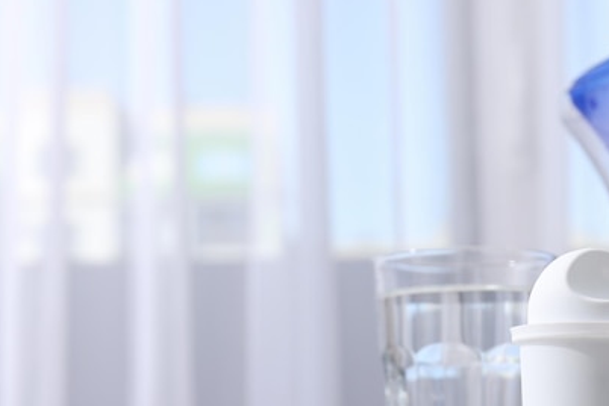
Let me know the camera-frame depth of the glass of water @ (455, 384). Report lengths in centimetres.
89.5 cm

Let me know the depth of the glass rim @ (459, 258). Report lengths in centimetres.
91.6 cm

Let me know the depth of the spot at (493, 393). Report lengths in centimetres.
89.5 cm

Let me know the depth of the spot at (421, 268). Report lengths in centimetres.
91.8 cm

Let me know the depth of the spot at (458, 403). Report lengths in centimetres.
89.4 cm

